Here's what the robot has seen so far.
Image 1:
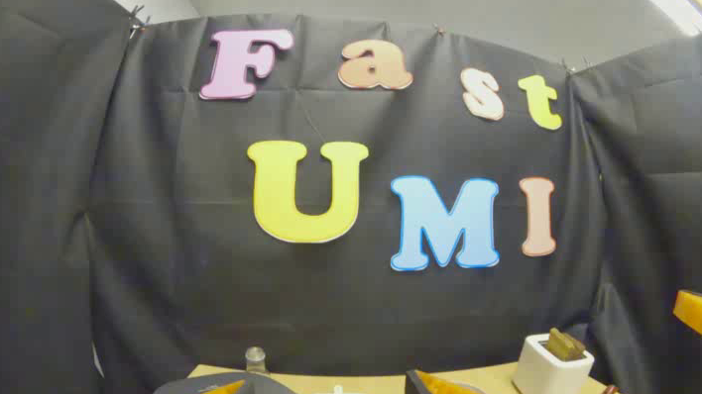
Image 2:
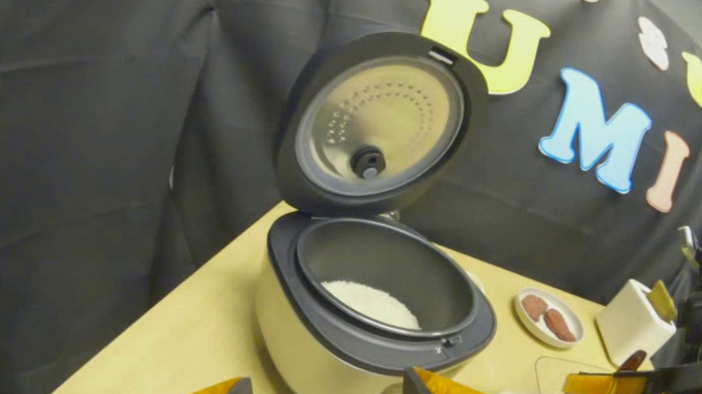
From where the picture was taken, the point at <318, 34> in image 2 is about 74.2 cm away.
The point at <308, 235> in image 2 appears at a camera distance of 36.2 cm.
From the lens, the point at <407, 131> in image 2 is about 39.7 cm away.
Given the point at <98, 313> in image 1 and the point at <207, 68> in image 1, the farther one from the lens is the point at <207, 68> in image 1.
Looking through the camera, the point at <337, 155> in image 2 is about 38.2 cm away.
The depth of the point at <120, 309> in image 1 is 74.1 cm.
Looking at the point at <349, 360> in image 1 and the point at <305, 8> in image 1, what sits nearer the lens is the point at <349, 360> in image 1.
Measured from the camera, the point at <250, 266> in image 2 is 51.0 cm away.
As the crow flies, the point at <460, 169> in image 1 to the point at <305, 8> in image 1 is 149.5 cm.
